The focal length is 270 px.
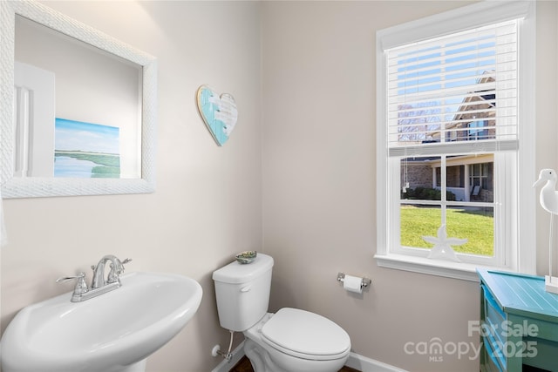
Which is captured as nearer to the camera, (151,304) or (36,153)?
(36,153)

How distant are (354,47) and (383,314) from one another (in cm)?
170

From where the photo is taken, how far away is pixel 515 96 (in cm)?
137

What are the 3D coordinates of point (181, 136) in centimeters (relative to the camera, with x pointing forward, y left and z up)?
(142, 52, 26)

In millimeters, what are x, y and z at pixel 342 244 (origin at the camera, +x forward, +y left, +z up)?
(1787, -421, -389)

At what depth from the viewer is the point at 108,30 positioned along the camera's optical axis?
1098 mm

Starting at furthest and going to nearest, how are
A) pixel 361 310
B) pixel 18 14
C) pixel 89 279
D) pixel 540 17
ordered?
pixel 361 310, pixel 540 17, pixel 89 279, pixel 18 14

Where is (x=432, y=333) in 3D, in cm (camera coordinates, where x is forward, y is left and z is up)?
(154, -88, -84)

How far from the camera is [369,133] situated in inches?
66.5

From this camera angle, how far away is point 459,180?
1.56 meters

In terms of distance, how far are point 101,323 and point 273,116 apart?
1592 millimetres

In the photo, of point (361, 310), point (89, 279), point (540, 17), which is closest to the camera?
point (89, 279)

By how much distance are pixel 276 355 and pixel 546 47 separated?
1.98 m

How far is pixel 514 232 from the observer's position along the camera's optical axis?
1.39 m

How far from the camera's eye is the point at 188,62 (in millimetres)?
1461

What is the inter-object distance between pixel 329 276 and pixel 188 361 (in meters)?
0.97

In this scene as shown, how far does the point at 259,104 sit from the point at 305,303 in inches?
59.6

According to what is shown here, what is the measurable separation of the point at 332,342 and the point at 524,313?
793 mm

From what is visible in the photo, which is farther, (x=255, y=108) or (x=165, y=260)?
(x=255, y=108)

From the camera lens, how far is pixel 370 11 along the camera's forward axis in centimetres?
167

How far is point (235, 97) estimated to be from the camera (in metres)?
1.81

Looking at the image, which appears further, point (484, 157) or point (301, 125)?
point (301, 125)

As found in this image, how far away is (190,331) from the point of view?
4.81 feet
